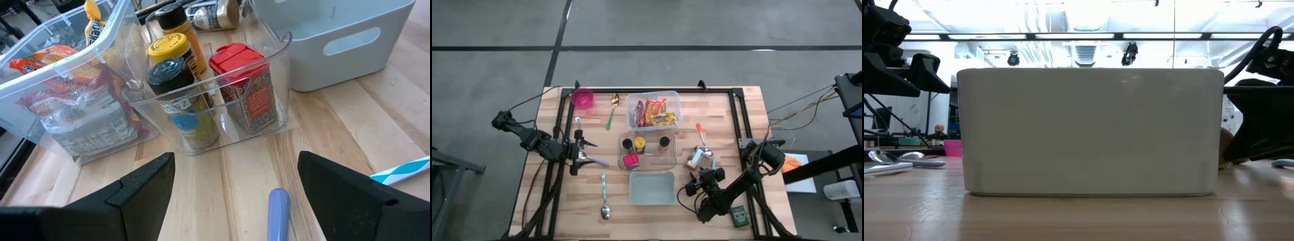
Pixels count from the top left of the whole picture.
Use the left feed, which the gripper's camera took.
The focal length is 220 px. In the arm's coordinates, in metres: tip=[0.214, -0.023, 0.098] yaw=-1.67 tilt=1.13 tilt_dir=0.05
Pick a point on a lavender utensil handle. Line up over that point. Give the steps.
Lavender utensil handle: pixel (279, 207)
Spot straight below the gripper: (267, 228)
Error right in the image ≈ 0.013 m
Error up in the image ≈ 0.014 m
Image right, in the arm's axes = (cos(yaw), sin(yaw)) = (cos(-1.67), sin(-1.67)) = (-0.099, -0.995)
Image up, in the arm's axes = (-sin(yaw), cos(yaw)) = (0.995, -0.099)
Move = error right × image right + error up × image up = 0.013 × (-0.099, -0.995) + 0.014 × (0.995, -0.099) = (0.013, -0.014) m
Target = tip + move = (0.214, -0.023) + (0.013, -0.014) = (0.227, -0.037) m
Length of the move = √(0.013² + (-0.014)²) = 0.019 m
Already lined up (within 0.02 m)? 0.019 < 0.02, so yes
